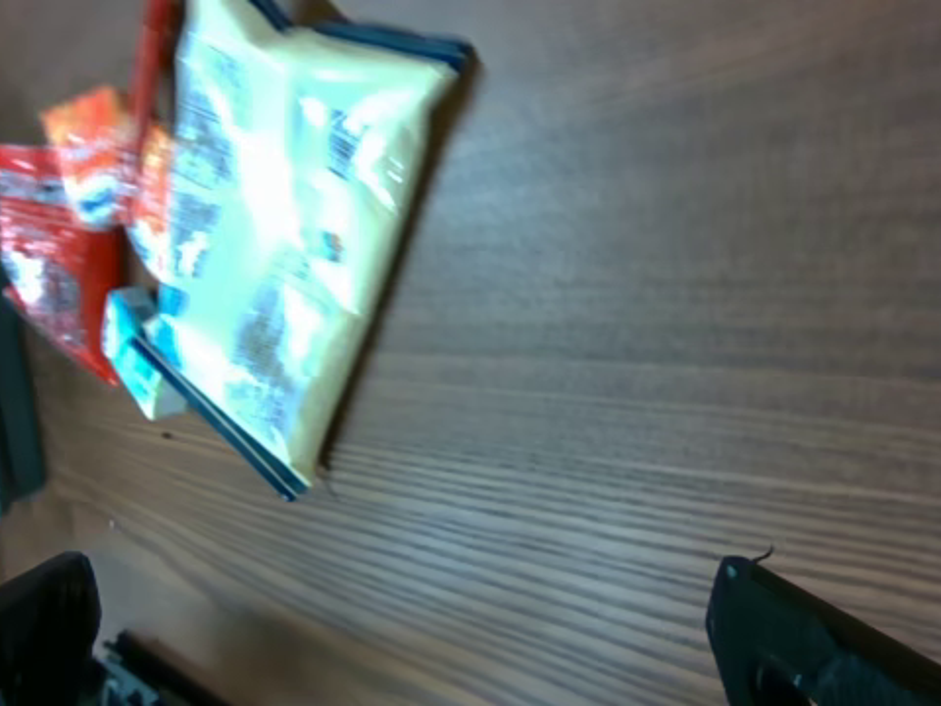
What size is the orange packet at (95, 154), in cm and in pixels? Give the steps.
True span: about 7.6 cm
Edges: (77, 96), (117, 219)
Span in the image = sqrt((117 - 77)^2 + (219 - 96)^2) = 129 px
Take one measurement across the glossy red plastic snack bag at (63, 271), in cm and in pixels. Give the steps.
True span: about 15.5 cm
Edges: (31, 148), (89, 370)
Span in the image = sqrt((89 - 31)^2 + (370 - 148)^2) = 229 px
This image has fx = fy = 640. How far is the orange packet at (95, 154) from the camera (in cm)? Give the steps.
Distance = focal length * true span / span in the image = 640 * 7.6 / 129 = 37.7 cm
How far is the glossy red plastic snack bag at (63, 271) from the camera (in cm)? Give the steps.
Distance = focal length * true span / span in the image = 640 * 15.5 / 229 = 43.3 cm
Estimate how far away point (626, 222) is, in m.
0.206
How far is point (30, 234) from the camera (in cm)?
42.3
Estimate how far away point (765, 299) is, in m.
0.183
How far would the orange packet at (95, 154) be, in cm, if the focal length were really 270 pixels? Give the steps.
Distance = focal length * true span / span in the image = 270 * 7.6 / 129 = 15.9 cm
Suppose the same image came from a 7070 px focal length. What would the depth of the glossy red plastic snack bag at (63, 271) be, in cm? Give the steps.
Distance = focal length * true span / span in the image = 7070 * 15.5 / 229 = 478.5 cm
